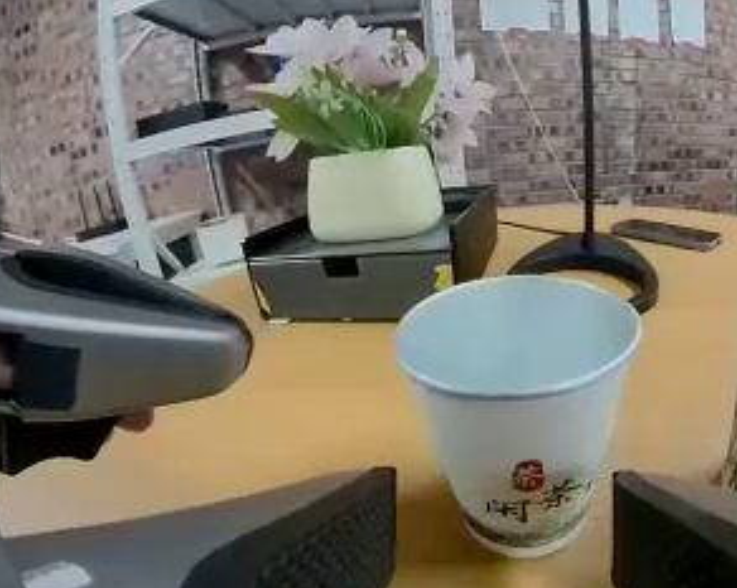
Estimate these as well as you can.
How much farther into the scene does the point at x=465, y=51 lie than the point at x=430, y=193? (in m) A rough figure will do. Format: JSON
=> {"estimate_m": 1.0}
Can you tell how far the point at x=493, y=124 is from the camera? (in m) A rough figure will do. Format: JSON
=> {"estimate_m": 1.5}
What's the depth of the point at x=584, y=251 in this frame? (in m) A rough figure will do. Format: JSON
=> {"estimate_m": 0.3}
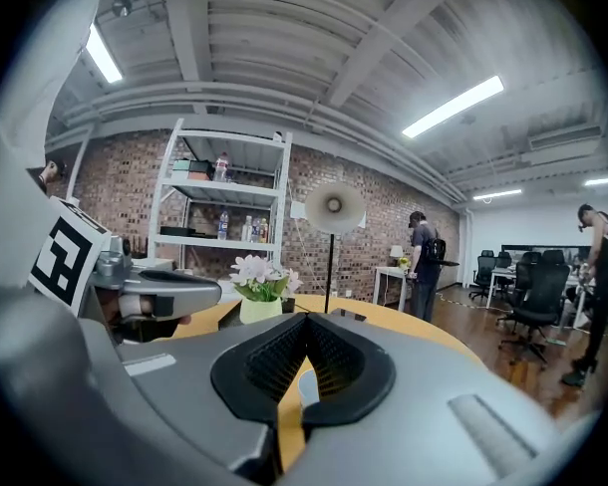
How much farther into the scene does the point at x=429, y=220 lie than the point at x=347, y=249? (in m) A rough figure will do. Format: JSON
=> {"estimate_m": 0.7}
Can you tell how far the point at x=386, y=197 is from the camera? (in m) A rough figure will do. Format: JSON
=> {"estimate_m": 2.3}
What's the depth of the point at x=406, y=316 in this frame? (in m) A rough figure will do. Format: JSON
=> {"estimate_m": 0.6}
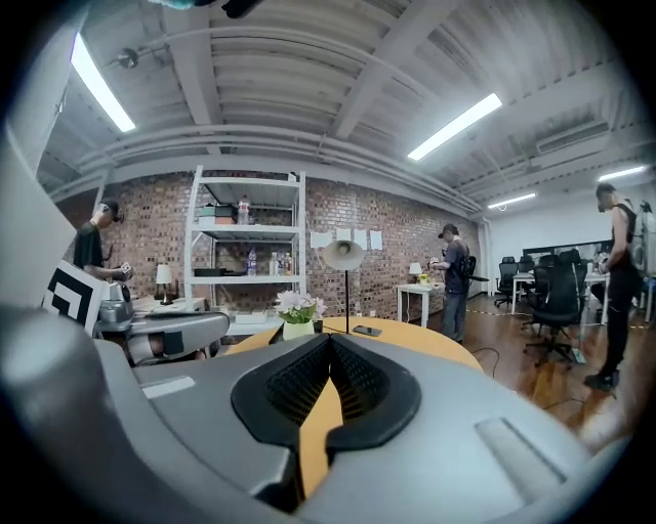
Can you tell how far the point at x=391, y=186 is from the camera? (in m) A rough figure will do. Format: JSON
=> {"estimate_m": 2.5}
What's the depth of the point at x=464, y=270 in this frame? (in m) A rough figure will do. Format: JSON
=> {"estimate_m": 1.5}
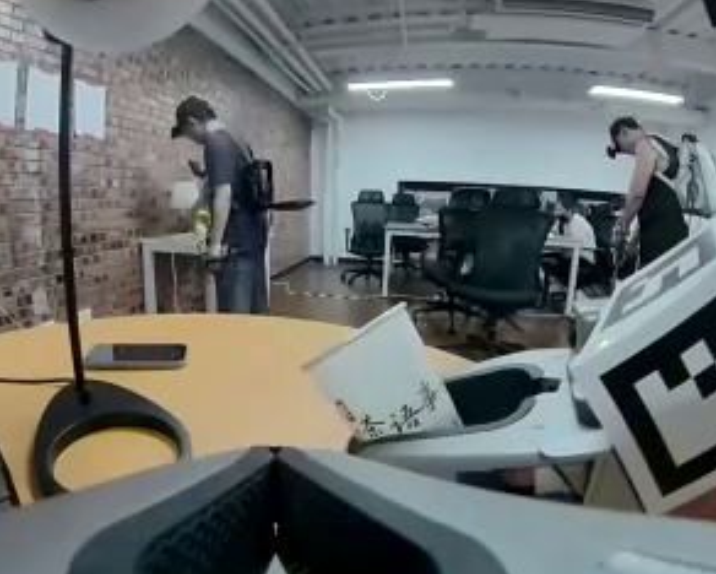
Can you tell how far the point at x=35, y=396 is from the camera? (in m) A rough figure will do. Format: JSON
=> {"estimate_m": 0.3}
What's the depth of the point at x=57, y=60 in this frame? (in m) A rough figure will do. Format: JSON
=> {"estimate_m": 1.2}
